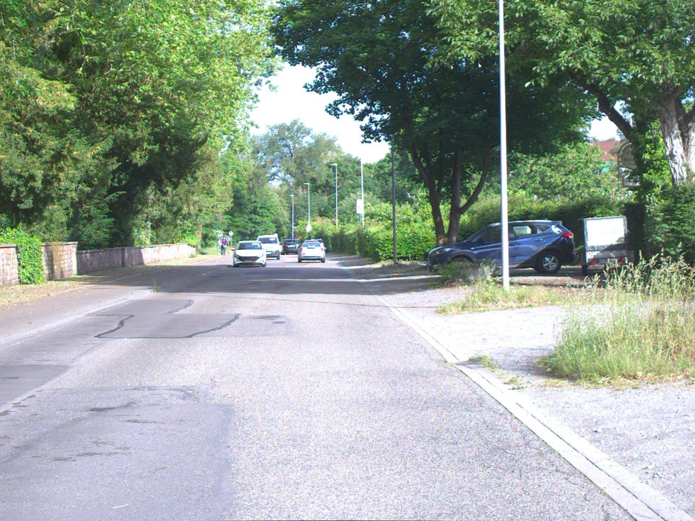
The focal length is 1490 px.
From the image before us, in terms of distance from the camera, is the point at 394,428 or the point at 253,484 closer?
the point at 253,484

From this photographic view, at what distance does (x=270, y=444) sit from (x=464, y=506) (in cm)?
273

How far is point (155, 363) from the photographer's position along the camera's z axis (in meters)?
17.6

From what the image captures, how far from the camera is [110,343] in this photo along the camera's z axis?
2063 centimetres

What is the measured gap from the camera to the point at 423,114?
58.1 meters

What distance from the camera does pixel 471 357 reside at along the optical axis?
18571mm

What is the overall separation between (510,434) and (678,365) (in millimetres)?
3478

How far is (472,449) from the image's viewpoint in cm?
1051

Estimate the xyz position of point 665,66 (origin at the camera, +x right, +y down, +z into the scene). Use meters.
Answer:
(6.82, -4.14, 31.98)

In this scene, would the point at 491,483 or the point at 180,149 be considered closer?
the point at 491,483

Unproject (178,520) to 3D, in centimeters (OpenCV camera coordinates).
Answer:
(-89, 136, 784)

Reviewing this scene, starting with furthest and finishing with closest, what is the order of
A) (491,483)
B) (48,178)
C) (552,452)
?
1. (48,178)
2. (552,452)
3. (491,483)

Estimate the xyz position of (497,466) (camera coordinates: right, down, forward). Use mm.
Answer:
(979, 1341, 9761)

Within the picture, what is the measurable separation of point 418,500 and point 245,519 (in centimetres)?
108

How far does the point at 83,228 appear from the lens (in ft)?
200

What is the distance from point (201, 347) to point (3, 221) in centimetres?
3204

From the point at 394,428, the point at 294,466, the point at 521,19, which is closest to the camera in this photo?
the point at 294,466

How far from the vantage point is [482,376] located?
52.1ft

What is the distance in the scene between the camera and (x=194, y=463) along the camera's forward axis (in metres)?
9.83

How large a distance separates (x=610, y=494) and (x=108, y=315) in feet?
66.2

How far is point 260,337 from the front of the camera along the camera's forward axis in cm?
2164

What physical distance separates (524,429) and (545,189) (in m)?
54.9

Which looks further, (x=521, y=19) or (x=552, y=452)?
(x=521, y=19)
